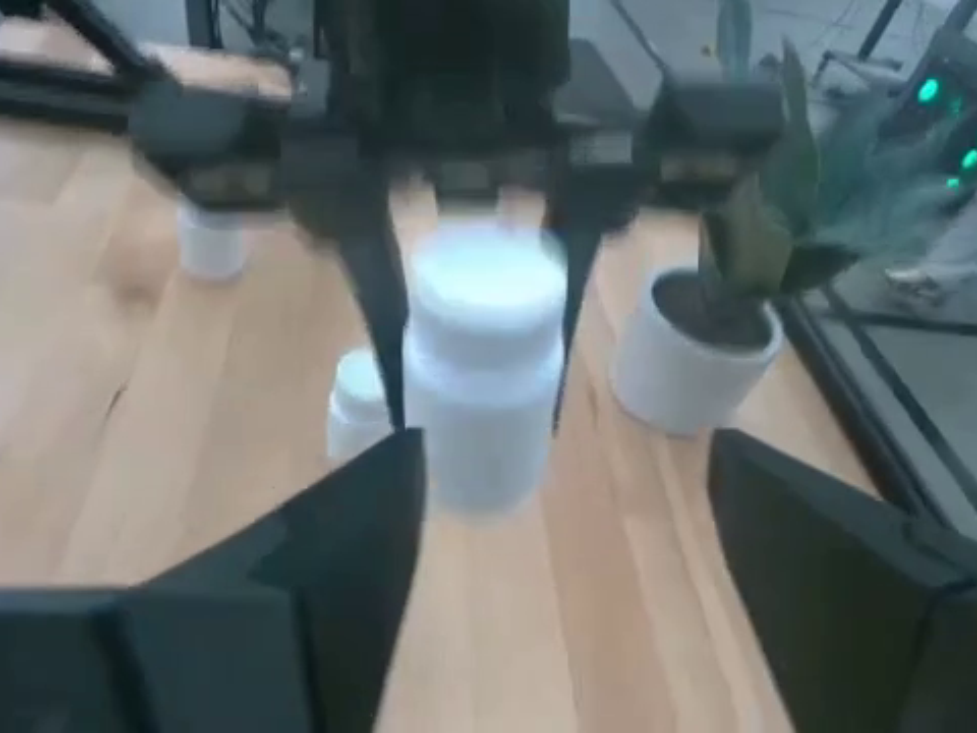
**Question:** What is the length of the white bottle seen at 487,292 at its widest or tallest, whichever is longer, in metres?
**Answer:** 0.074

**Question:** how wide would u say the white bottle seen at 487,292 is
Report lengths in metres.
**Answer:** 0.036

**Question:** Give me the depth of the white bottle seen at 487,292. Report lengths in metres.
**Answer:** 0.140

